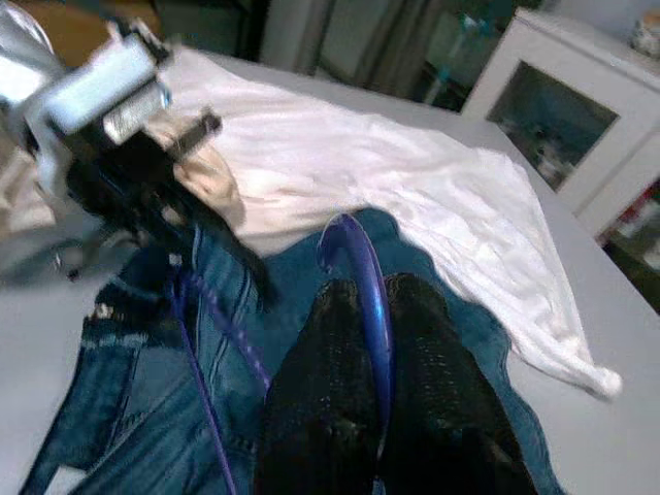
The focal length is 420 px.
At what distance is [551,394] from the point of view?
0.39 m

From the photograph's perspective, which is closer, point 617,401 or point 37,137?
point 37,137

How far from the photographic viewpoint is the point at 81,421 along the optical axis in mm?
241

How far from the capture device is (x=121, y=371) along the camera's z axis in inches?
10.39

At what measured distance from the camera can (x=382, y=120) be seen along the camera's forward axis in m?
0.66

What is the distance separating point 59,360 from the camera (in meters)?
0.27

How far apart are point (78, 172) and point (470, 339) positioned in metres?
0.33

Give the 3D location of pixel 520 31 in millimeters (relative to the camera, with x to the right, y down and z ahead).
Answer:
(418, -462, 902)

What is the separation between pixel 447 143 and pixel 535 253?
0.24 m

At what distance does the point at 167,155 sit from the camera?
0.848 ft

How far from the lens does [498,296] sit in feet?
1.46

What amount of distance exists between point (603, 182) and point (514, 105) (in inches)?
11.31

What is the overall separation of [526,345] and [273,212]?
0.934ft

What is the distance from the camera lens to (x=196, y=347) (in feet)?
0.91

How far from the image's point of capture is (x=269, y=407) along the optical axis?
65 millimetres

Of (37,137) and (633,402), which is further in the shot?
(633,402)

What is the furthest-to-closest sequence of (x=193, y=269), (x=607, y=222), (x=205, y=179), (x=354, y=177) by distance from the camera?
1. (x=607, y=222)
2. (x=354, y=177)
3. (x=205, y=179)
4. (x=193, y=269)

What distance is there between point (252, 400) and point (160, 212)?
0.434 feet

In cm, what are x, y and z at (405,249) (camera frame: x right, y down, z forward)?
(8.1, 0.6, 43.9)

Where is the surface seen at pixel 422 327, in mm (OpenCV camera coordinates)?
(16, 14, 70)

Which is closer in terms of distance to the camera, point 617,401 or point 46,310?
point 46,310

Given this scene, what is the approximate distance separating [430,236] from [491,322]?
124 mm

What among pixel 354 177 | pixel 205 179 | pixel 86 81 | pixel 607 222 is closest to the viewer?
pixel 86 81
